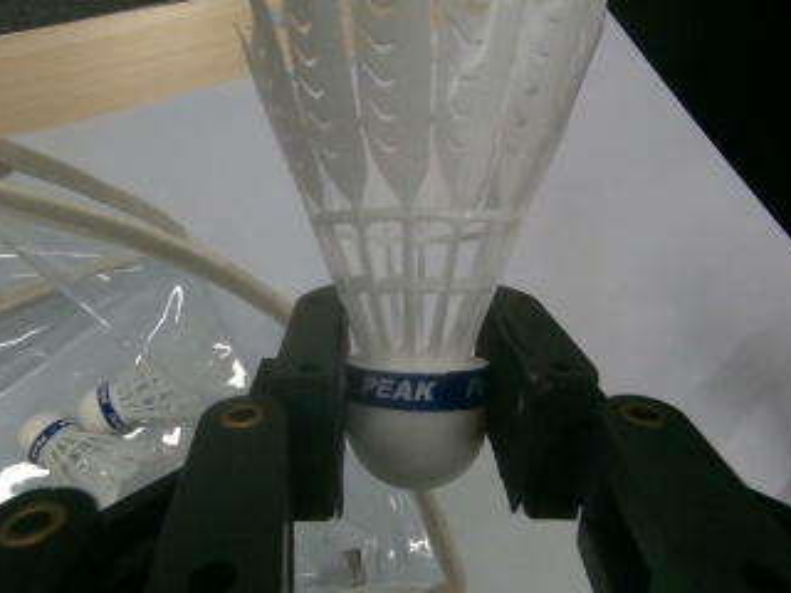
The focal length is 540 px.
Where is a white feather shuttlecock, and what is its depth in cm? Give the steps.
Pixel: (144, 399)
Edges: (133, 368), (142, 421)
Size in the image = √((142 - 133)² + (421 - 368)²) = 54 px
Actual size ≈ 2.9 cm
Distance = focal length × actual size / size in the image = 540 × 2.9 / 54 = 29.0 cm
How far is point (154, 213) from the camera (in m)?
0.294
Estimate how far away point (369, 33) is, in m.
0.066
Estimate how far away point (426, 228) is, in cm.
7.7
